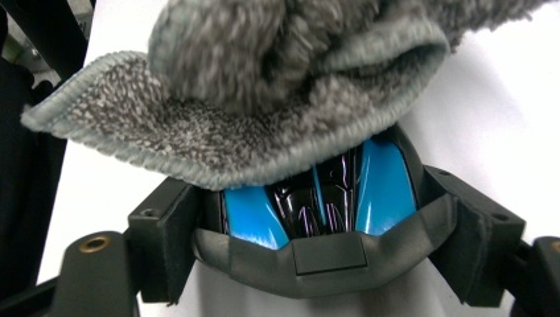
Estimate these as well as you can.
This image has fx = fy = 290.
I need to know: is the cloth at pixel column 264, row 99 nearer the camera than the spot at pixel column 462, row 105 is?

Yes.

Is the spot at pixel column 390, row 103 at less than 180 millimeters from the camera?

Yes.

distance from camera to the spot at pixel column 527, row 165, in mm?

113 millimeters.

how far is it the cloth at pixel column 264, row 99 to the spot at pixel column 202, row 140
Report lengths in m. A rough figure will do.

0.02 meters.

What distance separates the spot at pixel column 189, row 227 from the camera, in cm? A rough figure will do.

7 centimeters.

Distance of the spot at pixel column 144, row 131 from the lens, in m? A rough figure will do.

0.08 meters.

